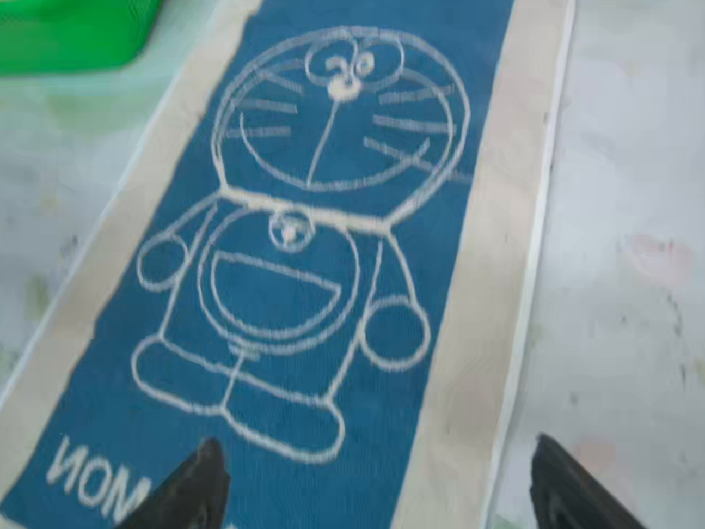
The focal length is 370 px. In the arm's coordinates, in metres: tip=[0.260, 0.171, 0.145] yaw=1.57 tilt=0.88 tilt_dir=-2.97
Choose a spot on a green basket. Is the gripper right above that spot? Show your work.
Green basket: at (74, 26)
Spot straight below the gripper: (422, 430)
Gap right in the image ≈ -0.298 m
Gap up in the image ≈ 0.320 m
Image right, in the arm's axes = (cos(yaw), sin(yaw)) = (cos(1.57), sin(1.57)) = (0.001, 1.000)
Image up, in the arm's axes = (-sin(yaw), cos(yaw)) = (-1.000, 0.001)
Move = gap right × image right + gap up × image up = -0.298 × (0.001, 1.000) + 0.320 × (-1.000, 0.001) = (-0.320, -0.298) m
Target = tip + move = (0.260, 0.171) + (-0.320, -0.298) = (-0.060, -0.127) m
Distance to move = √((-0.320)² + (-0.298)²) = 0.437 m
Lined up (within 0.02 m)? 0.437 ≥ 0.02, so no
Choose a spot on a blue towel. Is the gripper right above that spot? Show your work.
Blue towel: at (267, 328)
Spot straight below the gripper: (422, 430)
Gap right in the image ≈ -0.106 m
Gap up in the image ≈ 0.061 m
Image right, in the arm's axes = (cos(yaw), sin(yaw)) = (cos(1.57), sin(1.57)) = (0.001, 1.000)
Image up, in the arm's axes = (-sin(yaw), cos(yaw)) = (-1.000, 0.001)
Move = gap right × image right + gap up × image up = -0.106 × (0.001, 1.000) + 0.061 × (-1.000, 0.001) = (-0.061, -0.106) m
Target = tip + move = (0.260, 0.171) + (-0.061, -0.106) = (0.199, 0.065) m
Distance to move = √((-0.061)² + (-0.106)²) = 0.122 m
Lined up (within 0.02 m)? 0.122 ≥ 0.02, so no
